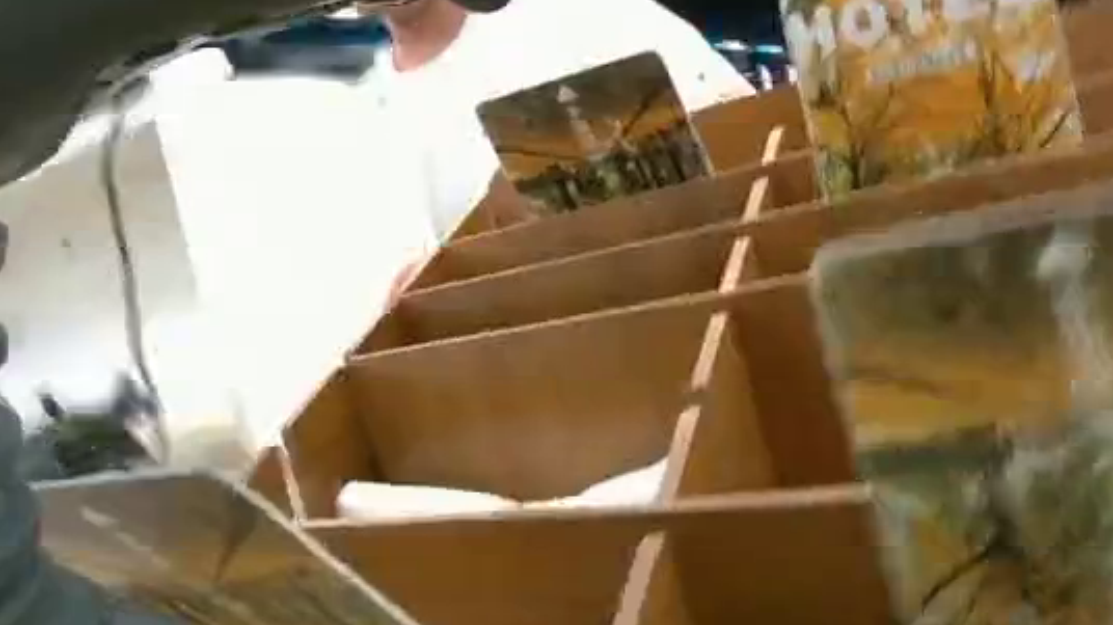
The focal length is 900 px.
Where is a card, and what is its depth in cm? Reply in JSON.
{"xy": [590, 133], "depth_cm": 21.8}
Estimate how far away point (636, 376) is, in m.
0.178
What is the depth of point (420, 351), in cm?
19.6
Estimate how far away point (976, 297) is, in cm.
9.6
